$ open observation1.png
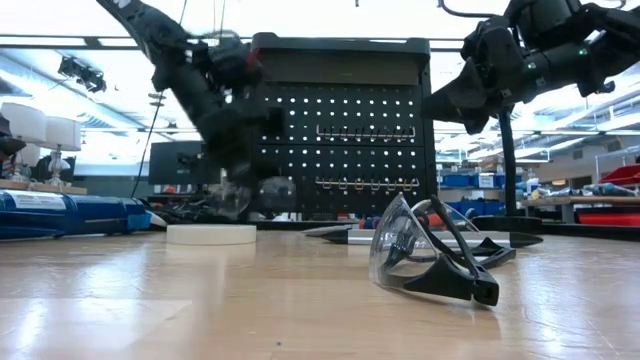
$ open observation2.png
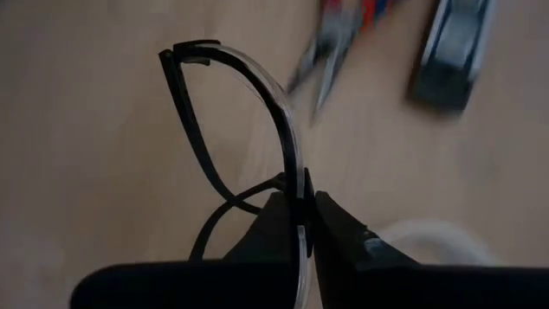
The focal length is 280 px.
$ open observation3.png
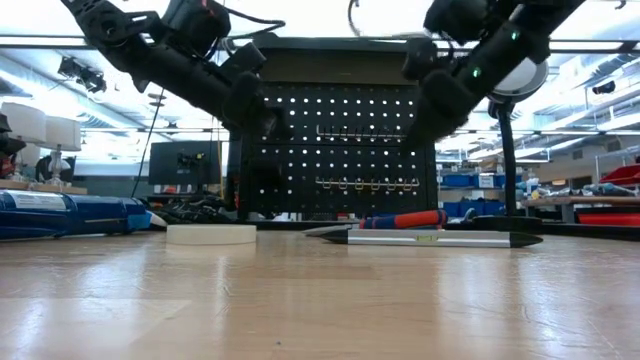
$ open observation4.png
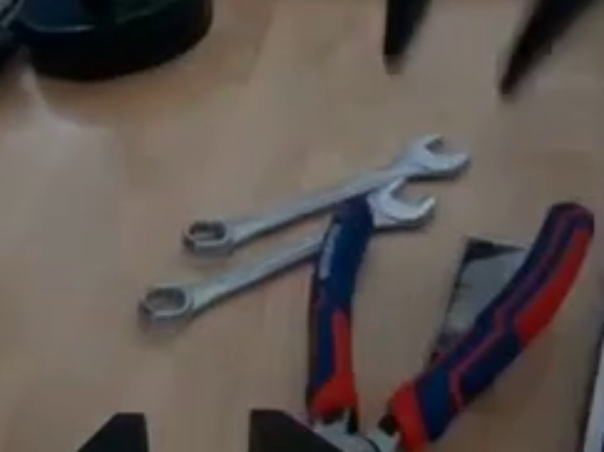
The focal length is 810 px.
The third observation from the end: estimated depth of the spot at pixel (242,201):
18.1 centimeters.
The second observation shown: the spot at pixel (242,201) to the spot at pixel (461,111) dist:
16.5 centimeters.
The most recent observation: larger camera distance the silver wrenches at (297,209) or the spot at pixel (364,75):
The spot at pixel (364,75).
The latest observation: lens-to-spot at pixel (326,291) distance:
32.2 centimeters.
